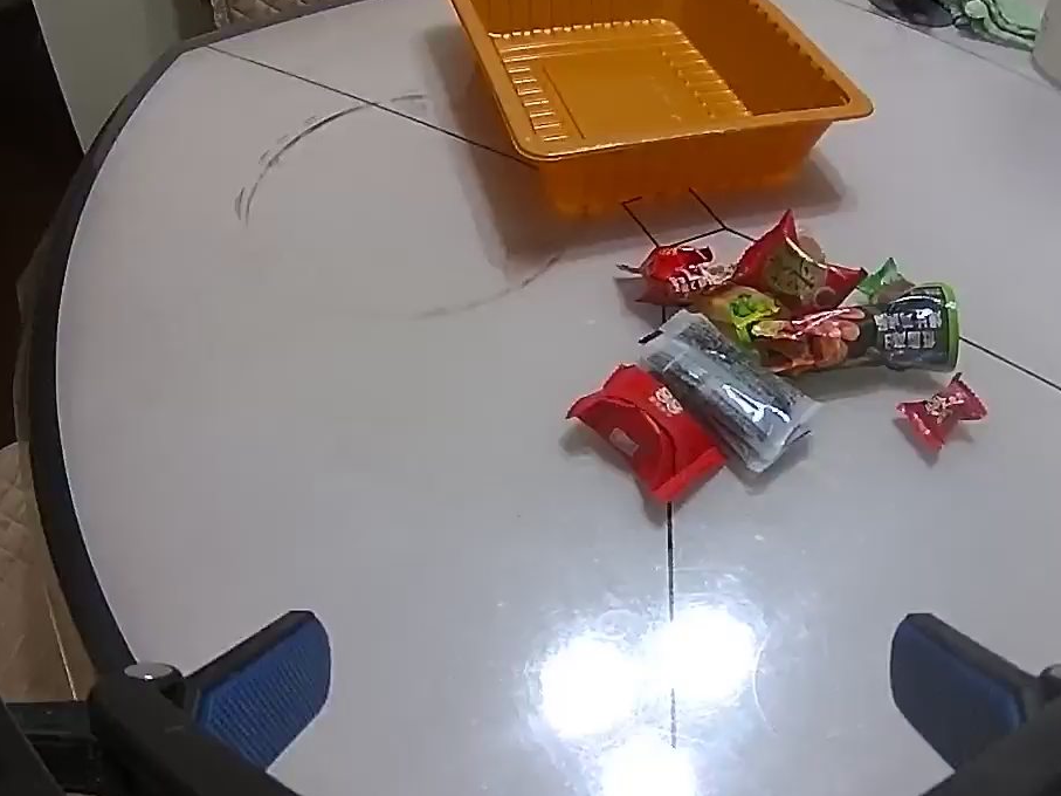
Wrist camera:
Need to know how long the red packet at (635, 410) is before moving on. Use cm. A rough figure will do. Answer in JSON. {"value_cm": 6}
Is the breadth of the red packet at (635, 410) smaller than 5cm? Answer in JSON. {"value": true}
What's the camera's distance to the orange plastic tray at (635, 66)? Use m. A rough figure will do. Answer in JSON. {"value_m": 0.60}
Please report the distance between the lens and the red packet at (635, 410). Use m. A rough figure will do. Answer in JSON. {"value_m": 0.38}
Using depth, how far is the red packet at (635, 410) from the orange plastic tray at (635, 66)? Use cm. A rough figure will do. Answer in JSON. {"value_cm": 34}
